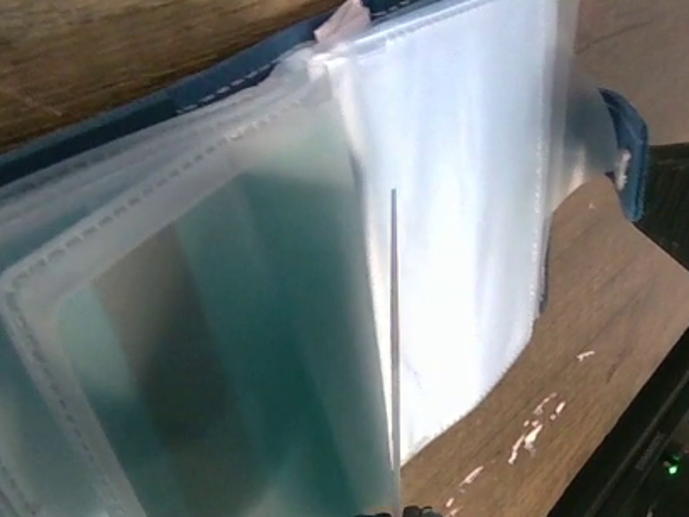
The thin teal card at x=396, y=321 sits thirteen centimetres from the camera.
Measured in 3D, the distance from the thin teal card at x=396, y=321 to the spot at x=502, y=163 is four centimetres.
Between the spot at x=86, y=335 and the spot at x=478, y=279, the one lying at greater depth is the spot at x=478, y=279.
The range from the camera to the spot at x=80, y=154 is nine centimetres.
